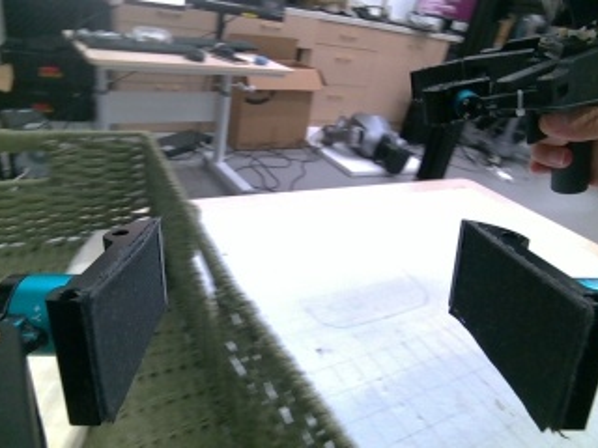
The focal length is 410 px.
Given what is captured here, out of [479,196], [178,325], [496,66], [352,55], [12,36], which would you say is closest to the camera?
[496,66]

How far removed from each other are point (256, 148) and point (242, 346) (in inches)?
98.19

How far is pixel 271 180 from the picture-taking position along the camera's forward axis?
89.97 inches

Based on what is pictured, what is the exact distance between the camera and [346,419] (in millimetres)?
293

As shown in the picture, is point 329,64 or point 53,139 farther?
point 329,64

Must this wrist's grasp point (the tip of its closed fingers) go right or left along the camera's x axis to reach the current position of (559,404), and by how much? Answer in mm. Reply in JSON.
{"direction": "right", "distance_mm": 43}

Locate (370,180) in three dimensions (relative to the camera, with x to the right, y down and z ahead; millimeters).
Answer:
(431, -267, 2512)

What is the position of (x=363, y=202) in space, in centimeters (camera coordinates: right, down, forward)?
(9.7, -3.3, 63.1)

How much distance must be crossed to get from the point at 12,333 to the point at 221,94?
2054mm

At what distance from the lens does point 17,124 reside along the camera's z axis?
1.478 meters

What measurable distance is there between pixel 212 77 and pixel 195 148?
0.425 m

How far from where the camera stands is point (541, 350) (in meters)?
0.077

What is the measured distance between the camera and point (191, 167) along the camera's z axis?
88.24 inches

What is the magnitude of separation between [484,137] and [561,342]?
3.880m

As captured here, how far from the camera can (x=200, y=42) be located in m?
1.785

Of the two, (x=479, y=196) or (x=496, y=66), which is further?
(x=479, y=196)

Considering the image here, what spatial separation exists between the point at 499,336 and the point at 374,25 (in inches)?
130.73

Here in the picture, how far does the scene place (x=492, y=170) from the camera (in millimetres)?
3180

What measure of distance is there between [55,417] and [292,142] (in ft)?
8.655

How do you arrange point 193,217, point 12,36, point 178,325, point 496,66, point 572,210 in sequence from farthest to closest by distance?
point 572,210, point 12,36, point 178,325, point 496,66, point 193,217

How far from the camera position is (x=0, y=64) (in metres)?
2.242

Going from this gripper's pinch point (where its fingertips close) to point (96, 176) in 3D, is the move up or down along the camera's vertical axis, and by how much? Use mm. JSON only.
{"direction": "up", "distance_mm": 53}

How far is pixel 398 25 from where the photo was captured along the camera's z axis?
3161mm

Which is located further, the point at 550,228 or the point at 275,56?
the point at 275,56

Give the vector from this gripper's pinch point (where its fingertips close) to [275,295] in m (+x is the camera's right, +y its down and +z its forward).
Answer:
(-0.025, 0.063, 0.283)

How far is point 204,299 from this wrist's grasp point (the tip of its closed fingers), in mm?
180

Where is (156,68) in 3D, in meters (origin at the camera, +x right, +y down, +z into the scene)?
(-0.501, -0.545, 1.378)
